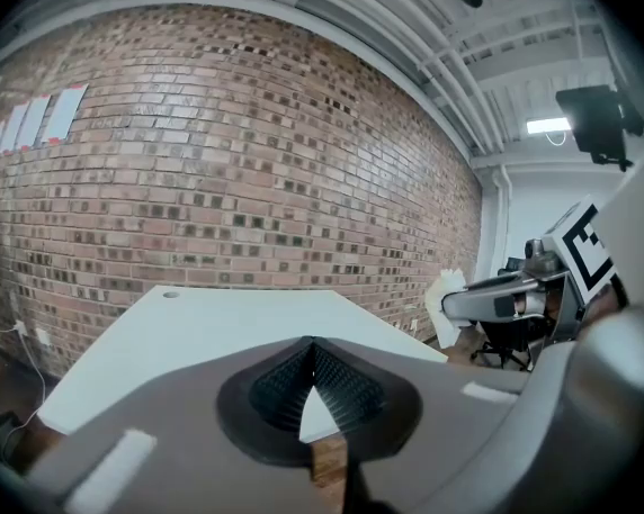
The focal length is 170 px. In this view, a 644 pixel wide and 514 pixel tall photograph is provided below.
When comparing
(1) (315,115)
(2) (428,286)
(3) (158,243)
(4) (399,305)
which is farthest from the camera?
(2) (428,286)

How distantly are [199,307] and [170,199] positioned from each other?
1.398 feet

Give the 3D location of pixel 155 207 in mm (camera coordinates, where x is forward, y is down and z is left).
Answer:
(456, -186, 619)

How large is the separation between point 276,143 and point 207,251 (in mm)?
546

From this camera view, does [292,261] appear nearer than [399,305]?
Yes

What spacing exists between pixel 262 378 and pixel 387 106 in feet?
4.98

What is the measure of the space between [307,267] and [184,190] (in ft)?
2.05

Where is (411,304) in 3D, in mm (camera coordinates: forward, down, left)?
(1337, 400, -760)

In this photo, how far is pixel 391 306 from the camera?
46.96 inches

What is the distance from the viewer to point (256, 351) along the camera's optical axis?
84 millimetres

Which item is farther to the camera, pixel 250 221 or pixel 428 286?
pixel 428 286

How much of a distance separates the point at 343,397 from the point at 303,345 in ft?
0.12

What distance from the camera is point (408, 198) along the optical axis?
1.12m

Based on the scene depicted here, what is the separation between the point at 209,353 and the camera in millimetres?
269

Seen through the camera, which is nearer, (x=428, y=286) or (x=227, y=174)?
(x=227, y=174)

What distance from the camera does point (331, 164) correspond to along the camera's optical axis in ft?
2.60

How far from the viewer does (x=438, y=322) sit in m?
0.17

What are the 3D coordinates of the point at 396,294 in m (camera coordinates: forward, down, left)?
(1.202, 0.276, -0.556)

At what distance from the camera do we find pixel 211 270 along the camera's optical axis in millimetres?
598

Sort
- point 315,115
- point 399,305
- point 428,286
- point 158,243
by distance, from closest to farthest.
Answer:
point 158,243 → point 315,115 → point 399,305 → point 428,286

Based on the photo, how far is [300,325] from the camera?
465 mm

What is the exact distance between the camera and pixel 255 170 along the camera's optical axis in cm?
62.3

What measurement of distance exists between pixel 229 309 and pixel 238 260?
242 mm
